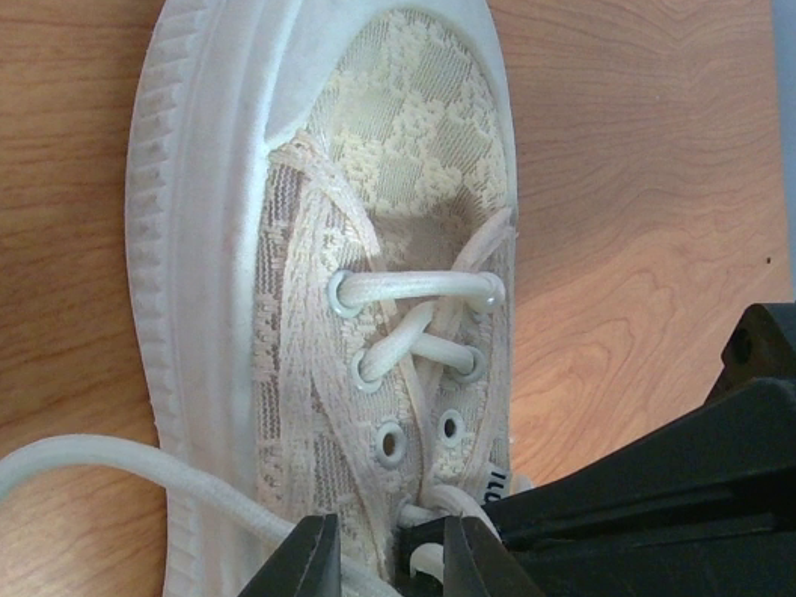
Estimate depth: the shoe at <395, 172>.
approximately 139 mm
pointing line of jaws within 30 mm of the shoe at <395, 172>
nope
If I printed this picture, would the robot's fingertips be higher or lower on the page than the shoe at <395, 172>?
lower
